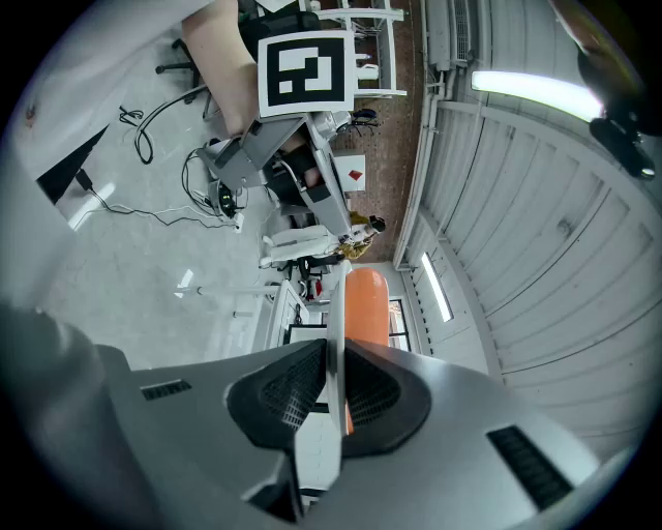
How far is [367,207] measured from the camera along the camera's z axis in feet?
10.080

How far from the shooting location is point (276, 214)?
253.7 cm

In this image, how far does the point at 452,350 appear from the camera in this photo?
202.9 centimetres

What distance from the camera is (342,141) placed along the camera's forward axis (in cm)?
209.3

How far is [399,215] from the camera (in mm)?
3186

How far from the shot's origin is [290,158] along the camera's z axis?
0.132 meters

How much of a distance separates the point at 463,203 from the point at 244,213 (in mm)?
2882

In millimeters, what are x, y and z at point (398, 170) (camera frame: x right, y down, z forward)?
(1183, -1665, 2434)

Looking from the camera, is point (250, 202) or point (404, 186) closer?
point (250, 202)

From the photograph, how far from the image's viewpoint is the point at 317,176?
14.3cm

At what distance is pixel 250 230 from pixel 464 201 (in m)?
2.873

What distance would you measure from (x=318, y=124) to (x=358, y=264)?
4.461m

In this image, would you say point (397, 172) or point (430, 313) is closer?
point (397, 172)

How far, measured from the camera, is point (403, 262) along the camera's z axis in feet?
13.369

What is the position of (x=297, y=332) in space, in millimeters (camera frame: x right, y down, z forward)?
(-199, 393, 828)

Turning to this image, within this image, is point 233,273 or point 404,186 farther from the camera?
point 404,186

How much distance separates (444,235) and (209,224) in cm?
315.6

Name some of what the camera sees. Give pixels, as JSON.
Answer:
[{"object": "carrot", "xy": [363, 308]}, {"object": "plate", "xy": [334, 311]}]
